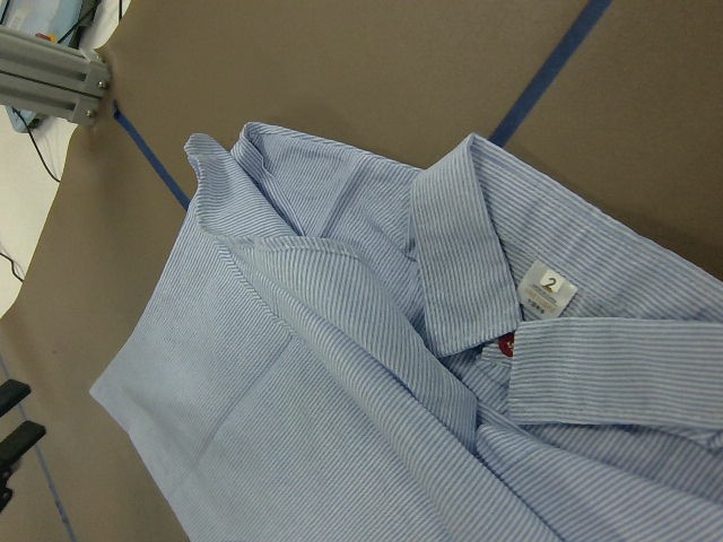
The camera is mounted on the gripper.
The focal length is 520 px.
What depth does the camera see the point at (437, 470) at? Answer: 26.9 cm
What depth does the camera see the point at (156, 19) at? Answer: 47.6 cm
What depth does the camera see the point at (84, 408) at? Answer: 55.3 cm
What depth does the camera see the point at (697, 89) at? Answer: 22.9 cm
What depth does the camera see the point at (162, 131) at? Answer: 47.0 cm
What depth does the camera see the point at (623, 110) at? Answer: 24.7 cm
